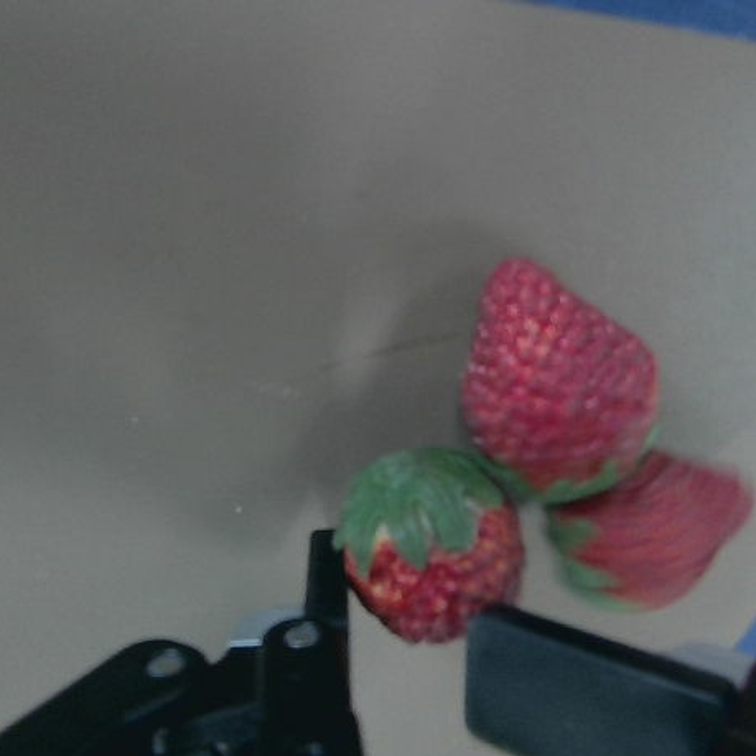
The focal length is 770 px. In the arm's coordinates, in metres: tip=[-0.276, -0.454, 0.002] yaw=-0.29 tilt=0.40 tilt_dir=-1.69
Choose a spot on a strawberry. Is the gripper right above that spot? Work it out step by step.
Strawberry: at (429, 531)
Where the gripper would land: (399, 550)
Offset right in the image: about 0.002 m
Offset up in the image: about 0.033 m
Image right, in the arm's axes = (cos(yaw), sin(yaw)) = (cos(-0.29), sin(-0.29)) = (0.958, -0.286)
Image up, in the arm's axes = (-sin(yaw), cos(yaw)) = (0.286, 0.958)
Move = offset right * image right + offset up * image up = 0.002 * (0.958, -0.286) + 0.033 * (0.286, 0.958) = (0.011, 0.031) m
Goal = tip + move = (-0.276, -0.454) + (0.011, 0.031) = (-0.265, -0.423) m
Length of the move = sqrt(0.011^2 + 0.031^2) = 0.033 m
Lined up (within 0.02 m)? 0.033 >= 0.02, so no
